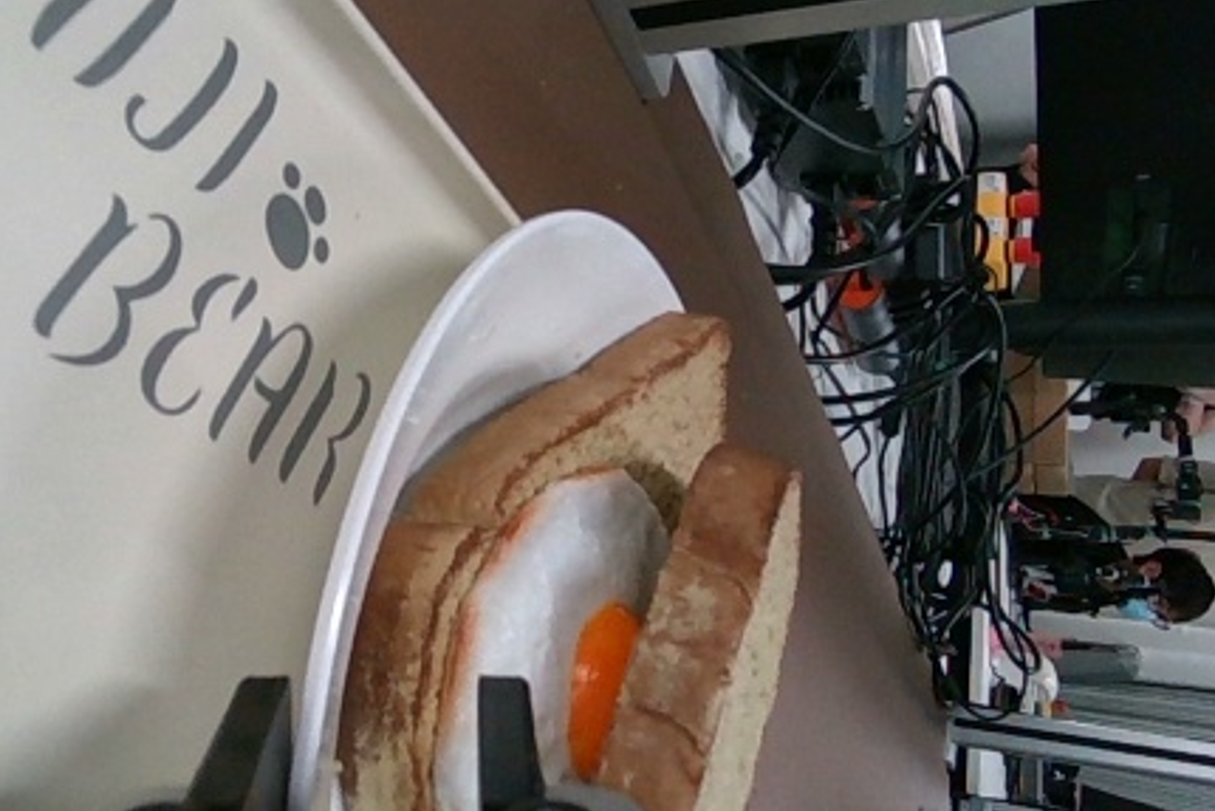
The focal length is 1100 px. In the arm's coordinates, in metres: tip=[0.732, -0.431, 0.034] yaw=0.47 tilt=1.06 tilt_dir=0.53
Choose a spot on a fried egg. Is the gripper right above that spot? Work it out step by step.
Fried egg: pixel (589, 673)
Where the gripper would land: (202, 700)
Gap right in the image ≈ 0.067 m
Gap up in the image ≈ -0.010 m (measured in the arm's xy plane; from this camera angle, the point appears above the landing spot)
Image right, in the arm's axes = (cos(yaw), sin(yaw)) = (cos(0.47), sin(0.47)) = (0.892, 0.453)
Image up, in the arm's axes = (-sin(yaw), cos(yaw)) = (-0.453, 0.892)
Move = gap right × image right + gap up × image up = 0.067 × (0.892, 0.453) + (-0.010) × (-0.453, 0.892) = (0.064, 0.021) m
Target = tip + move = (0.732, -0.431) + (0.064, 0.021) = (0.796, -0.410) m
Length of the move = √(0.064² + 0.021²) = 0.067 m
Lined up (within 0.02 m)? 0.067 ≥ 0.02, so no
